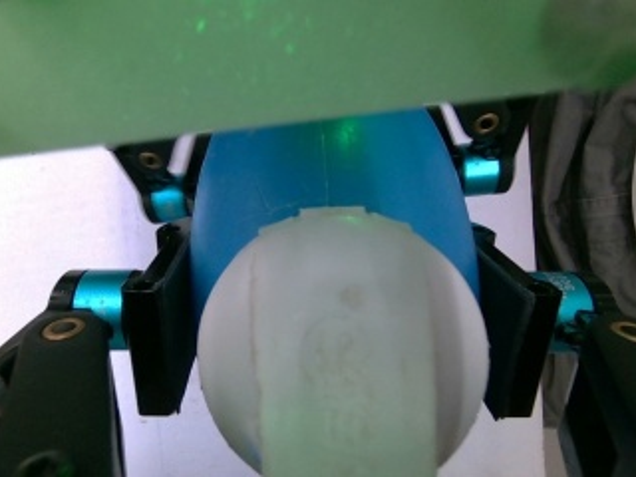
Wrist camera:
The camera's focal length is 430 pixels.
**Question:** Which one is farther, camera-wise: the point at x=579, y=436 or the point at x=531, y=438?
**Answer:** The point at x=531, y=438.

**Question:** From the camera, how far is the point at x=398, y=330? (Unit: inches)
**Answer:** 2.3 in.

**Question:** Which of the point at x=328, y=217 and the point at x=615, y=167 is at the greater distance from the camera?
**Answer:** The point at x=615, y=167.

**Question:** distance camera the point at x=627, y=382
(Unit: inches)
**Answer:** 2.6 in.

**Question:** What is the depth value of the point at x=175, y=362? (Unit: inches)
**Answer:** 3.3 in.

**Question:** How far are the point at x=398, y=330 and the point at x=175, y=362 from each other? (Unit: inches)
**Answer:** 1.9 in.

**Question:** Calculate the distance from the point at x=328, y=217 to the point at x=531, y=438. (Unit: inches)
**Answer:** 13.8 in.

